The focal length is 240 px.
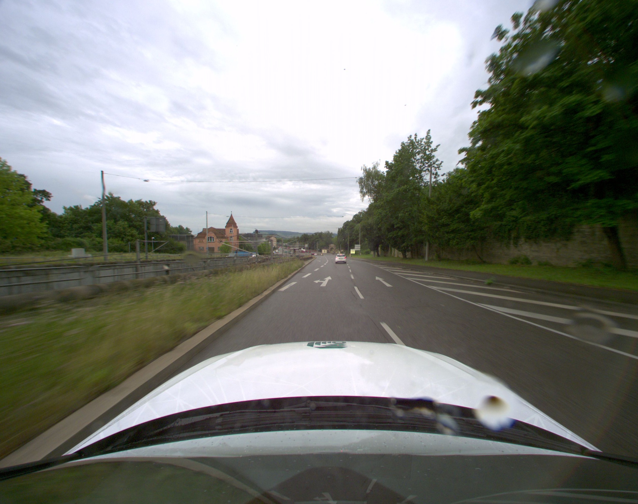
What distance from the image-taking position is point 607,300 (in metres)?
6.74

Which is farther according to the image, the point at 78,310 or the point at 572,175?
the point at 572,175

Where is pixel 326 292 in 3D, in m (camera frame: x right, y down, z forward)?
(0.13, 1.64, 9.37)

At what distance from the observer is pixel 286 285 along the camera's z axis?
39.4 feet

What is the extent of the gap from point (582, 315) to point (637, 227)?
11053mm

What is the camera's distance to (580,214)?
10399 millimetres

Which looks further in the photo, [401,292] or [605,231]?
[605,231]

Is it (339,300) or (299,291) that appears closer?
(339,300)

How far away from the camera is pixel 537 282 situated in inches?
406

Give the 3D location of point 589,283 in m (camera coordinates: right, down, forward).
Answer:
(10.43, 1.27, 9.36)

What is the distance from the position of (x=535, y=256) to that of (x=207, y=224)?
61545 mm

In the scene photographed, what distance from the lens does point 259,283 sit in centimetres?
946

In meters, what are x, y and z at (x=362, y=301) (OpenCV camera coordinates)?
(1.25, 1.60, 7.64)

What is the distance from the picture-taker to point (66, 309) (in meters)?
4.28

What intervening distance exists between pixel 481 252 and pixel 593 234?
9.61m

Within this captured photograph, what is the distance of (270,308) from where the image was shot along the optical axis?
678cm

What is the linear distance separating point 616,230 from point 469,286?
7.56 metres

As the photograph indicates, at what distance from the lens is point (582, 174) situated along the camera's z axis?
31.9 ft

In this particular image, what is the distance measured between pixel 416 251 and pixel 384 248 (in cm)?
1970

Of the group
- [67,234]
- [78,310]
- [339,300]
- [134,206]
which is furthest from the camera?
[134,206]

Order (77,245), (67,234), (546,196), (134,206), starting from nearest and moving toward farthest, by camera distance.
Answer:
(546,196), (77,245), (67,234), (134,206)

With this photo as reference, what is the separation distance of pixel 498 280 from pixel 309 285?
9052 millimetres

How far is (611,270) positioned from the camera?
11.1 metres
